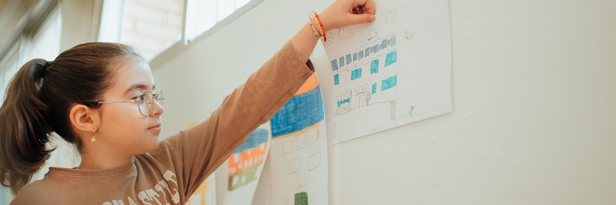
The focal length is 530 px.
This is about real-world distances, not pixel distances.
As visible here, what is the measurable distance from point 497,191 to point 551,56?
22 cm

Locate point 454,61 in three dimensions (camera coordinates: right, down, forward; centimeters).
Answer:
(25, -7, 91)

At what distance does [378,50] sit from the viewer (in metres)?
1.06

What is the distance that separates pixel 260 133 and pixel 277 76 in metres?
0.35

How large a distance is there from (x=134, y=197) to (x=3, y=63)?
162 inches

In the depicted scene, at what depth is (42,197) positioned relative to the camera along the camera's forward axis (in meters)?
1.07

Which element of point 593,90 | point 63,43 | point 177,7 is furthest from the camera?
point 63,43

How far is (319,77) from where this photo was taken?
4.06 ft

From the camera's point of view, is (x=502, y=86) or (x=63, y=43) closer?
(x=502, y=86)

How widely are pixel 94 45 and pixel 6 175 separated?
0.36 meters

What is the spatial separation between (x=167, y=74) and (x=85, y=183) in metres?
1.04

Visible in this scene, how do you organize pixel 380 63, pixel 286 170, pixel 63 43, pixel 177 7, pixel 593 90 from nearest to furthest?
pixel 593 90, pixel 380 63, pixel 286 170, pixel 177 7, pixel 63 43

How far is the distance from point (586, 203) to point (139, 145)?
0.87 meters

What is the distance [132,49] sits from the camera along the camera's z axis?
129 cm

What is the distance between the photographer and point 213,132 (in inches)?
47.7

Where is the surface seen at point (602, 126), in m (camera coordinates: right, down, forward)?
(0.39, 0.03, 0.71)

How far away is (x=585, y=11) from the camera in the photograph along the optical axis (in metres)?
0.74

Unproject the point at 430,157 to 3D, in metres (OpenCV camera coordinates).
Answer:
(0.21, 0.10, 0.93)

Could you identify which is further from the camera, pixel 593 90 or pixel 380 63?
pixel 380 63

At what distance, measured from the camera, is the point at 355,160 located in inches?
43.2

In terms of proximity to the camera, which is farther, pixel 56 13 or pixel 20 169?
pixel 56 13

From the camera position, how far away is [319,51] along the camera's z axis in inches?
49.5

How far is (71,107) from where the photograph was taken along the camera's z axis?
120cm
